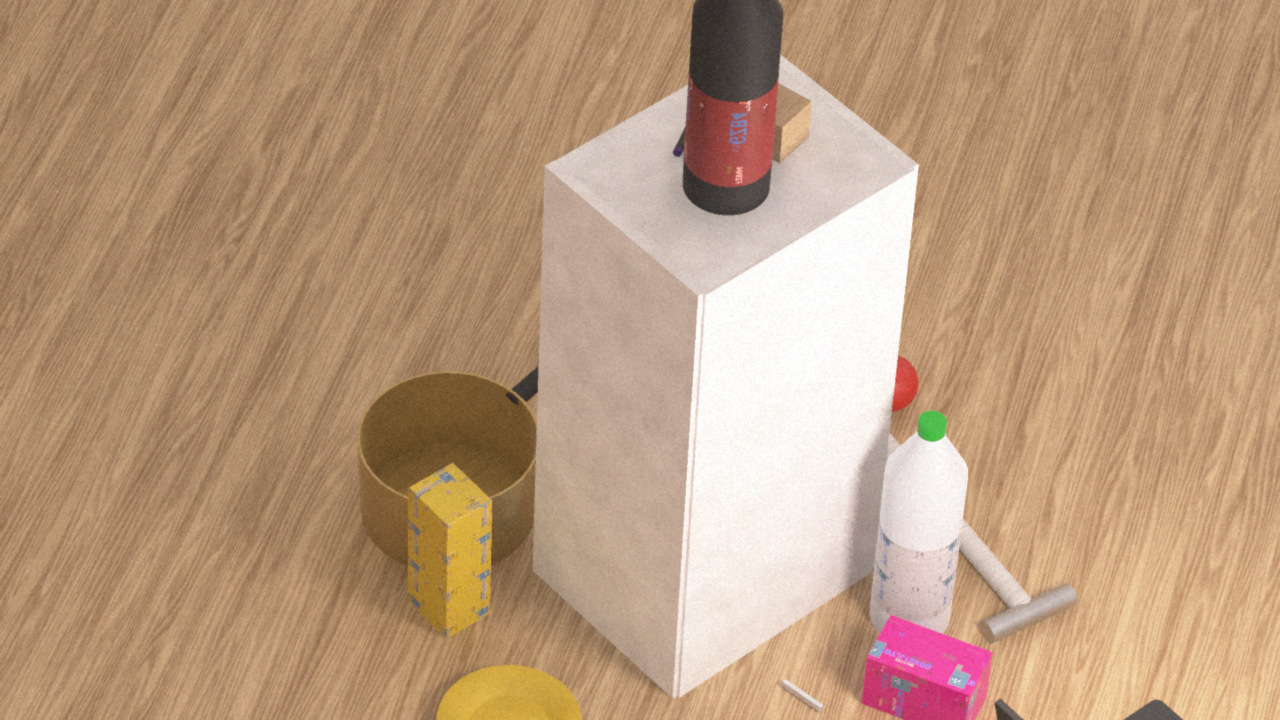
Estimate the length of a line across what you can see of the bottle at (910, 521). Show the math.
Physical size ~ 8.6 cm
Opposite edges: (880, 518), (961, 527)
Apparent size = sqrt((961 - 880)**2 + (527 - 518)**2) = 81 px
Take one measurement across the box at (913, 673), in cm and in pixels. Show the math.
Physical size ~ 13.7 cm
Opposite edges: (867, 656), (985, 699)
Apparent size = sqrt((985 - 867)**2 + (699 - 656)**2) = 126 px
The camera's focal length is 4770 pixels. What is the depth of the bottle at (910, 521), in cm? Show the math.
Distance = focal length * physical size / apparent size = 4770 * 8.6 / 81 = 506.4 cm
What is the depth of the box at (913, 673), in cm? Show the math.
Distance = focal length * physical size / apparent size = 4770 * 13.7 / 126 = 518.6 cm
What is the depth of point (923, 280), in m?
5.560
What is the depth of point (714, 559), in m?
4.989
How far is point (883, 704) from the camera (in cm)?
510.2
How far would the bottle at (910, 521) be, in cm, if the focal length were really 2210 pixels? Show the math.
Distance = focal length * physical size / apparent size = 2210 * 8.6 / 81 = 234.6 cm
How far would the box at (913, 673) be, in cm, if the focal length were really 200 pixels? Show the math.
Distance = focal length * physical size / apparent size = 200 * 13.7 / 126 = 21.7 cm
